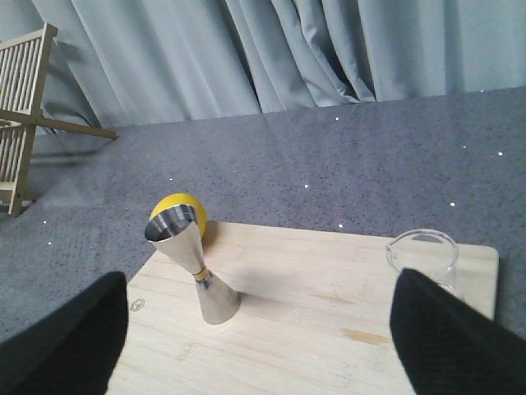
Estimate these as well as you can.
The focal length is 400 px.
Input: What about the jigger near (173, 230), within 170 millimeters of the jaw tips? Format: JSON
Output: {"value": false}
